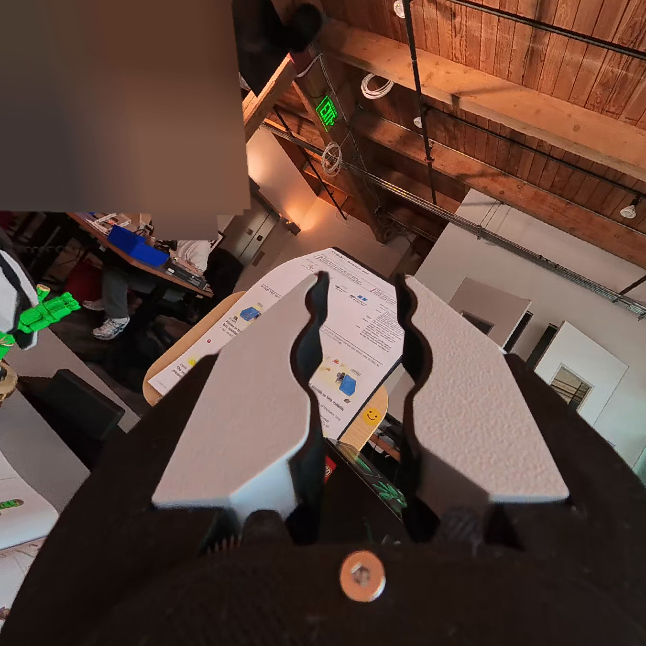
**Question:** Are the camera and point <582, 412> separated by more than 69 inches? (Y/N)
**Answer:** Y.

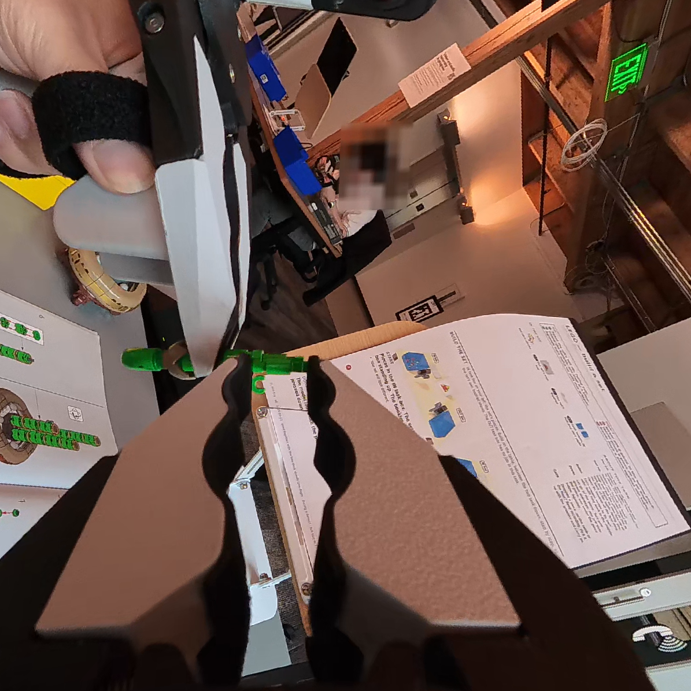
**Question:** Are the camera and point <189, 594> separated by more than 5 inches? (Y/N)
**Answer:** N.

